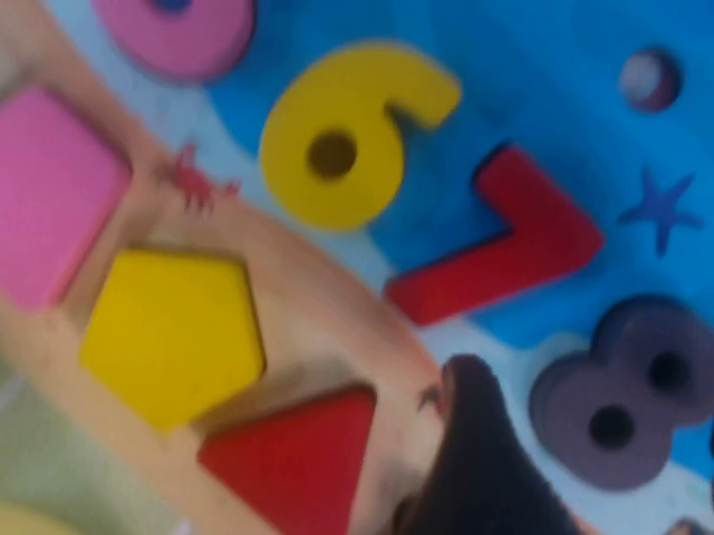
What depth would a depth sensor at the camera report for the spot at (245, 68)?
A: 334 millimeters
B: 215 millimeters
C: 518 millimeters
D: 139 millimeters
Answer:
D
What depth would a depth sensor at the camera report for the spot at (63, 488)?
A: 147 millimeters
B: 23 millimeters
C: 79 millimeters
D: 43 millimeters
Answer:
A
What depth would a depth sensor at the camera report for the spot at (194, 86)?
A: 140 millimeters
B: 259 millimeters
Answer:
A
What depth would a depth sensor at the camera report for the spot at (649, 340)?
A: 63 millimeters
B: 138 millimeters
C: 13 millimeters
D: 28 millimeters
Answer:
B
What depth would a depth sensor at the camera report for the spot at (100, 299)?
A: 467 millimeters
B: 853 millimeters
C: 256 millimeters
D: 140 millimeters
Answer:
D
